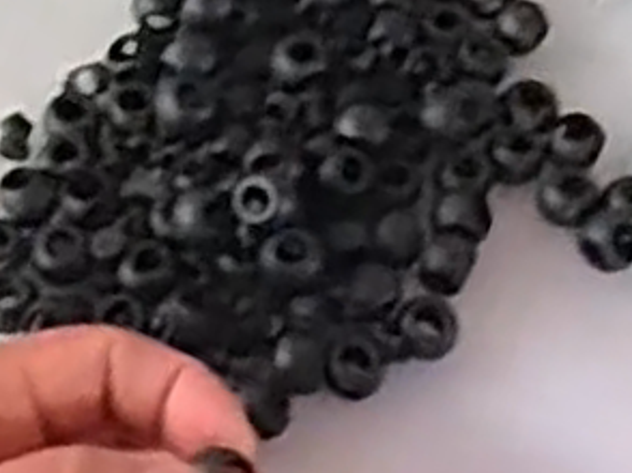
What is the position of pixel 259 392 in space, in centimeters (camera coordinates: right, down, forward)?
(-1.4, 3.7, 36.0)

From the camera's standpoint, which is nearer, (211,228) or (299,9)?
(211,228)

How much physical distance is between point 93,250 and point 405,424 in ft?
0.286

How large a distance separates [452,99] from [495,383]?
0.244 ft

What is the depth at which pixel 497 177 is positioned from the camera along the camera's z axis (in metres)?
0.401

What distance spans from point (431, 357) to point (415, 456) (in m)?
0.026

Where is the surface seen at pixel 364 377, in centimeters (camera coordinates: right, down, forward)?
(1.2, 3.4, 36.7)

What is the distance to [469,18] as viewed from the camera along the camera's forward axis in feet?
1.374

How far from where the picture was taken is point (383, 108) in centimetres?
39.5

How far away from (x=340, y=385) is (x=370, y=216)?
4.4 cm

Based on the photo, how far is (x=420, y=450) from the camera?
0.364m

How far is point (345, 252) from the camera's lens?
0.371 meters

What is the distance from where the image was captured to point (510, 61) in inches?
16.33

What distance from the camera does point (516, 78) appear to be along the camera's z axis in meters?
0.412

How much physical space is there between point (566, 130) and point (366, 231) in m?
0.066

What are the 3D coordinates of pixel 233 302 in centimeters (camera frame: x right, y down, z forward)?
(-2.0, 1.6, 37.0)

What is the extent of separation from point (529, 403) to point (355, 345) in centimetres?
4.5

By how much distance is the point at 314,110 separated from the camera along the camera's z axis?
38.9cm

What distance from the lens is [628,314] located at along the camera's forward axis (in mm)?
389
